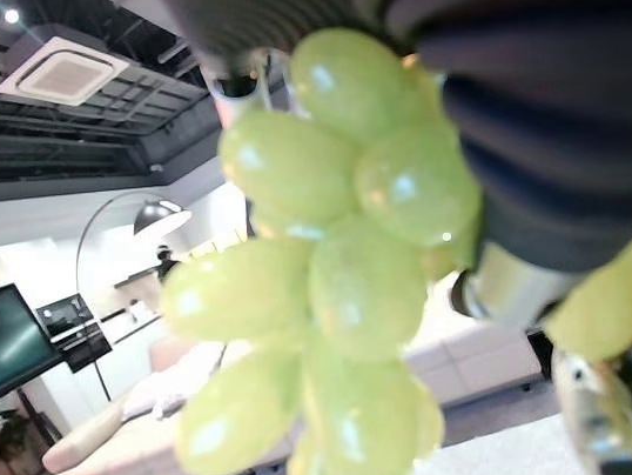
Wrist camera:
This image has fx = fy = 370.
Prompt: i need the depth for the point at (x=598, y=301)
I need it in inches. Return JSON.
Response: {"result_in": 3.2}

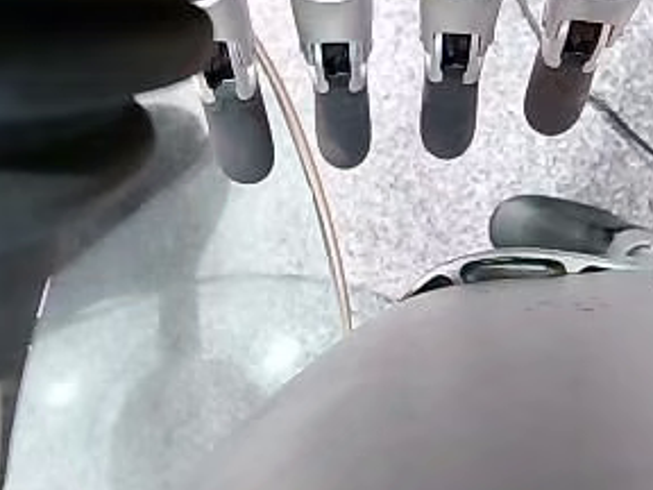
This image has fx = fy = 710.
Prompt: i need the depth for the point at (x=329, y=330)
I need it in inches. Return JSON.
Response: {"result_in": 26.6}

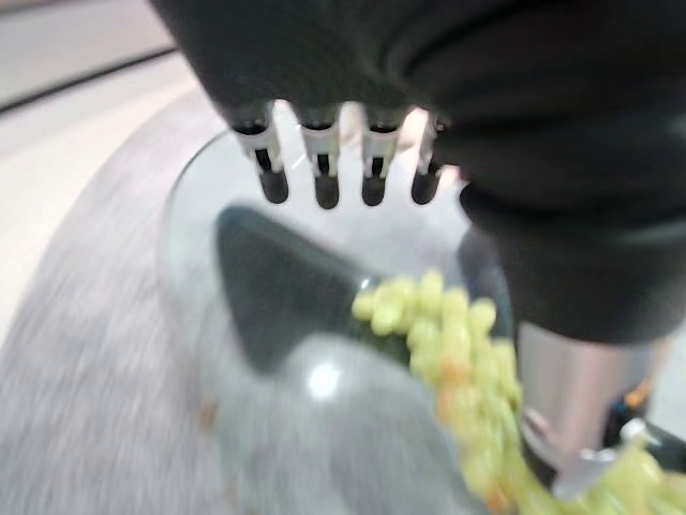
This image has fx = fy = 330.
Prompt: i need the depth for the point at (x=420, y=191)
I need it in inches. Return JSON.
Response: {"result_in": 5.5}

